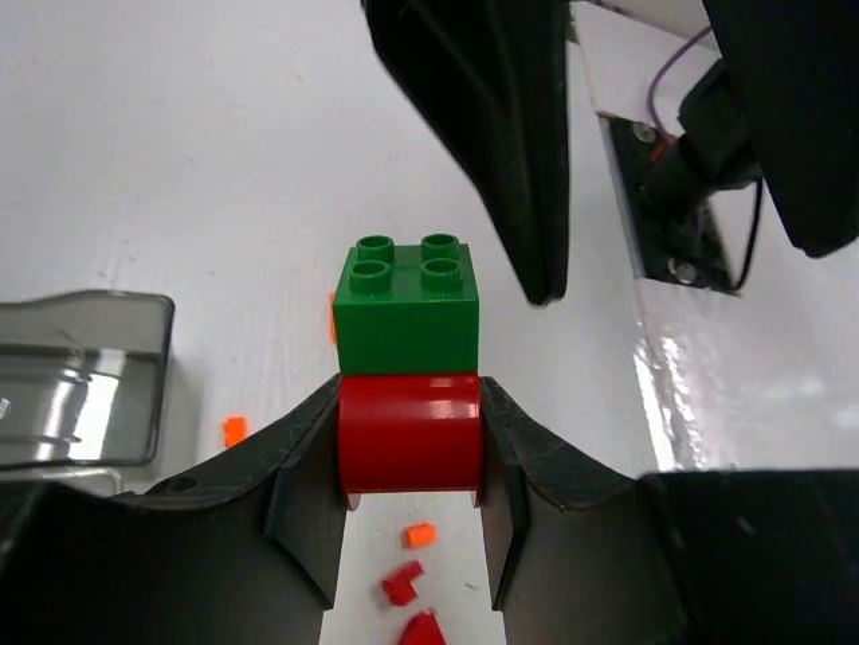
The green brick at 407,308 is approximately 0.03 m in width.
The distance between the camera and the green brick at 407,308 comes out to 0.11 m.
